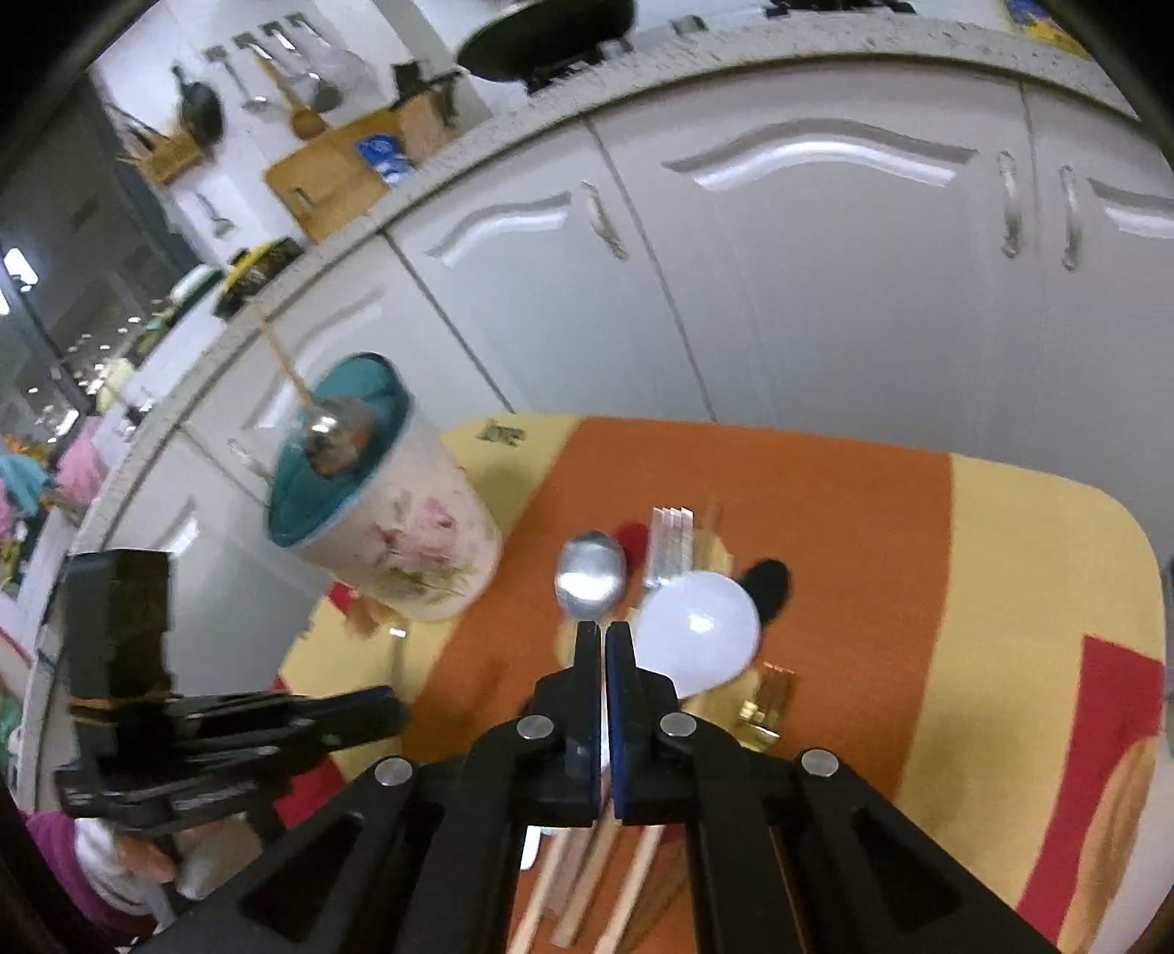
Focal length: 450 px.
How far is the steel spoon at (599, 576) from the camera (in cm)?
24.4
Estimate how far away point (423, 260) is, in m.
0.64
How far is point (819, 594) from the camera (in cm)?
18.8
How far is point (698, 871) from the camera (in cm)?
5.1
